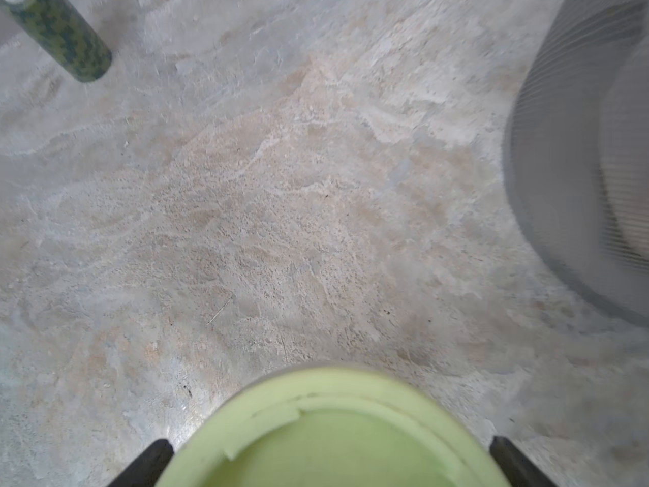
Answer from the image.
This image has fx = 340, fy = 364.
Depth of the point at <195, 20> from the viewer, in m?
Roughly 0.311 m.

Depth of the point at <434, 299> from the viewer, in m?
Roughly 0.227 m.

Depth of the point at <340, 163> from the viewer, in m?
Roughly 0.260 m.

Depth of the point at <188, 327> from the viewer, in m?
Roughly 0.242 m.

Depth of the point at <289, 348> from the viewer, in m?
Roughly 0.230 m.

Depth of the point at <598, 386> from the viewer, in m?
Roughly 0.204 m.

